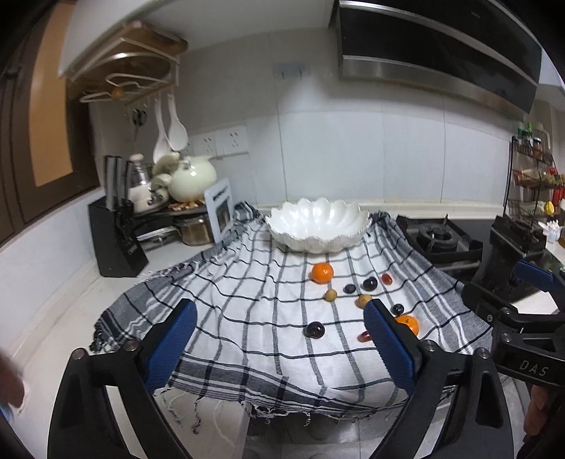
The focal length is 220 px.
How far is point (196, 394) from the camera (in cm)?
22.7
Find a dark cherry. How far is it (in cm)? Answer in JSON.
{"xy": [314, 330], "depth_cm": 30.4}
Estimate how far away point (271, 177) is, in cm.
69.8
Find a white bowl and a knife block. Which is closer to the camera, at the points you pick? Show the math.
White bowl: pixel (318, 227), depth ≈ 64.7 cm
Knife block: pixel (120, 257), depth ≈ 46.7 cm
Comparison: 46.7 < 64.7
Closer: knife block
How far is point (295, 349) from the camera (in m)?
0.293
